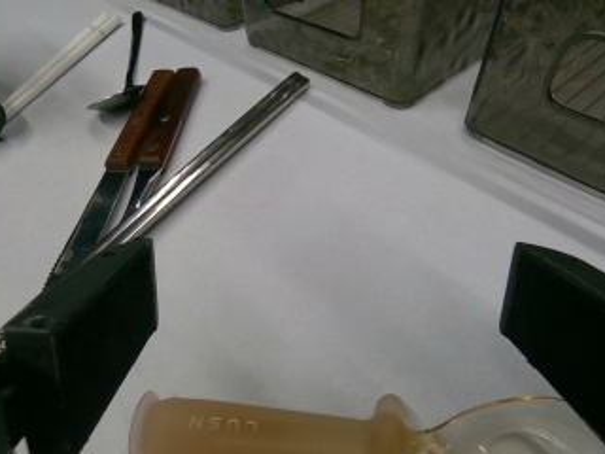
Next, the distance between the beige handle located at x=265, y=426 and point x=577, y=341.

about 0.080 m

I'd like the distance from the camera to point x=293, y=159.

about 0.217 m

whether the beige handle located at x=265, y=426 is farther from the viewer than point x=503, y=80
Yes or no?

no

